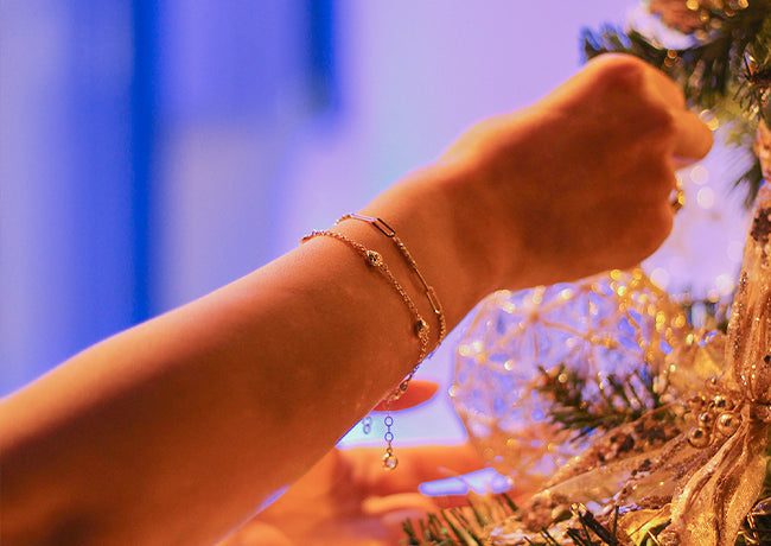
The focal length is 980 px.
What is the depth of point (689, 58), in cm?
36.4
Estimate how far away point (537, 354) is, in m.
0.373
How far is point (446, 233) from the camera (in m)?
0.310
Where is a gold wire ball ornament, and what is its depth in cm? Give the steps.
Pixel: (559, 354)
Edges: (466, 427), (663, 292)
Apparent span = √((663 - 466)² + (427 - 292)²) = 239 px
True span ≈ 9.0 cm
Depth = focal length × true span / apparent span = 980 × 9.0 / 239 = 36.9 cm
